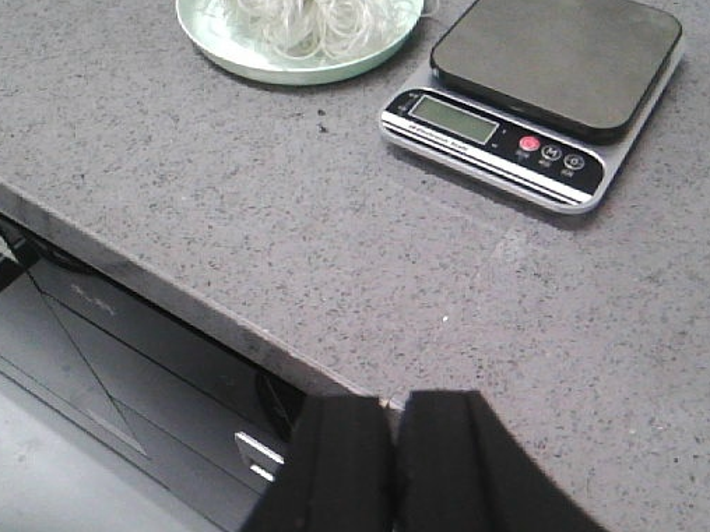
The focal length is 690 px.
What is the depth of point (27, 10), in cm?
53.5
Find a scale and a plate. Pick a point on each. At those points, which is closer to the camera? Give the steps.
Scale: pixel (533, 99), depth ≈ 42.5 cm
Plate: pixel (217, 38), depth ≈ 49.9 cm
Comparison: 42.5 < 49.9
Closer: scale
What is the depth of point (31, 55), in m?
0.50
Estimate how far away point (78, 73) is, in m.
0.49
